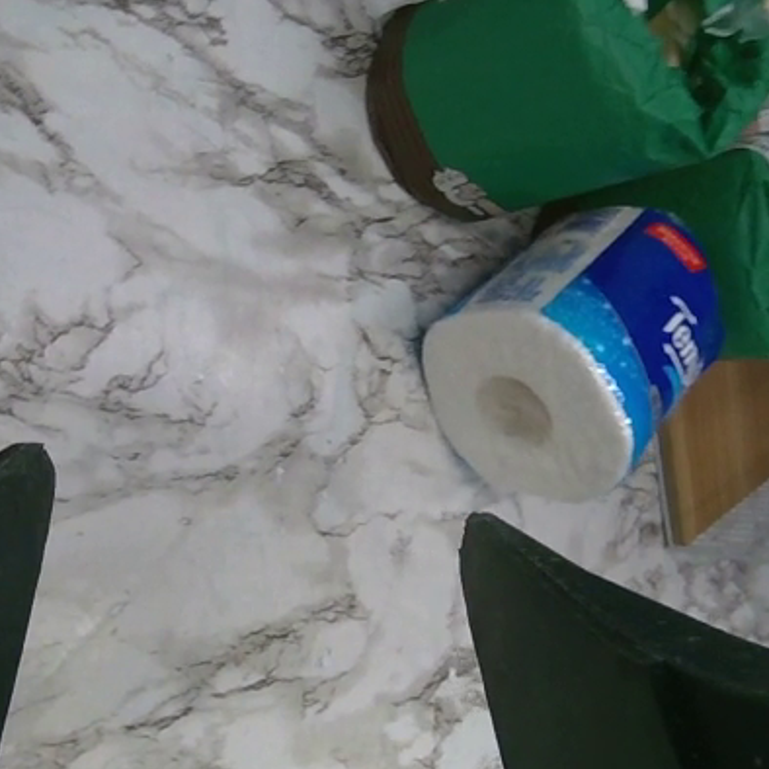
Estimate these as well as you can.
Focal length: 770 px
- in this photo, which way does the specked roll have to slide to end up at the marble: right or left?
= left
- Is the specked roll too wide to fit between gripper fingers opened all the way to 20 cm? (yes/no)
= no
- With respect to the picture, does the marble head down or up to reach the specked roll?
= down
